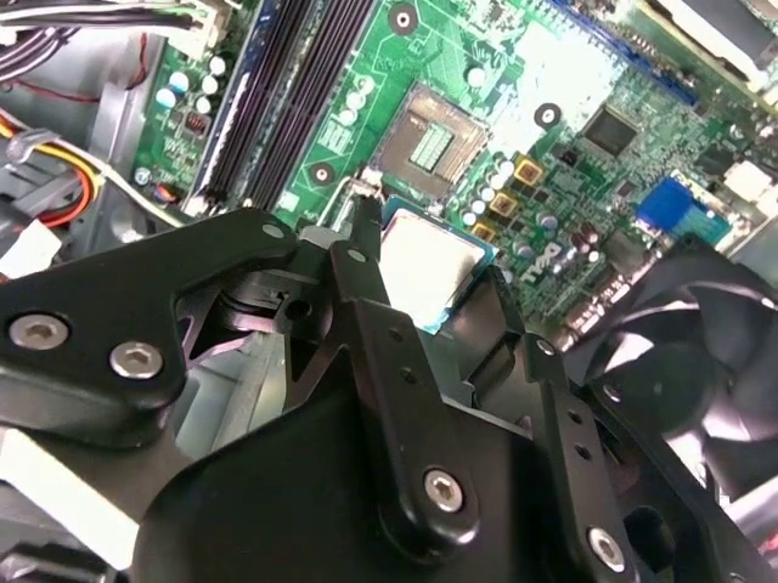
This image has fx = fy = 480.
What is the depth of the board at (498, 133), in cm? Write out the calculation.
Physical span ~ 18.6 cm
Endpoints: (347, 69), (741, 237)
Span in the image = sqrt((741 - 347)**2 + (237 - 69)**2) = 428 px
Distance = focal length * physical span / span in the image = 480 * 18.6 / 428 = 20.9 cm
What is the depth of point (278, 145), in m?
0.216
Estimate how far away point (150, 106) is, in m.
0.212
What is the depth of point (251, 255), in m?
0.096
